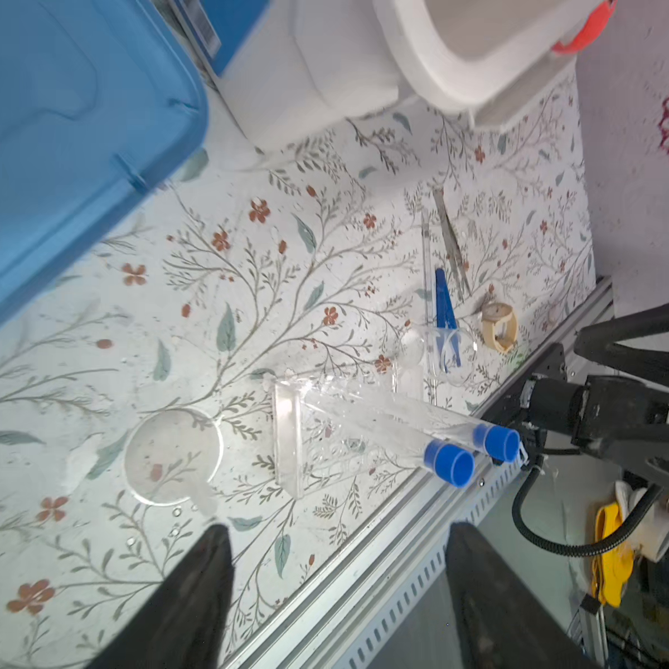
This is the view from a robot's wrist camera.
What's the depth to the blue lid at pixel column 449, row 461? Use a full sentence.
Along the camera's viewing axis, the blue lid at pixel column 449, row 461 is 16.6cm out.
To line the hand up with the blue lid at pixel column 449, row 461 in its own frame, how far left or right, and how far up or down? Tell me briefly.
You'd move 4.8cm to the right and 3.5cm down.
